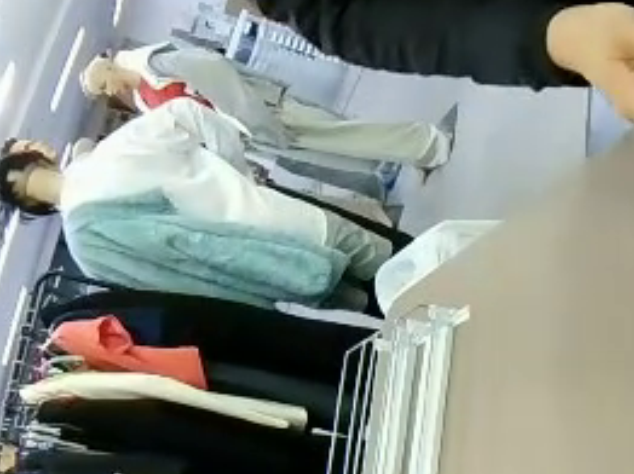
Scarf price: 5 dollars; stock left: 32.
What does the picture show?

It is a sideways view of what looks like a clothing shop, with garments on a rack, figures dressed in light clothes, and someone's dark-sleeved arm at the edge.

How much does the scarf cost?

The scarf costs 5 dollars.

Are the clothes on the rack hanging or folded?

Hanging

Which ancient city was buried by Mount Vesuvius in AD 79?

Pompeii

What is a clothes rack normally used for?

It is used for hanging clothes so they can be stored or displayed.

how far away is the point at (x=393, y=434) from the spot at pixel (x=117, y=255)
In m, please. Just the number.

0.7

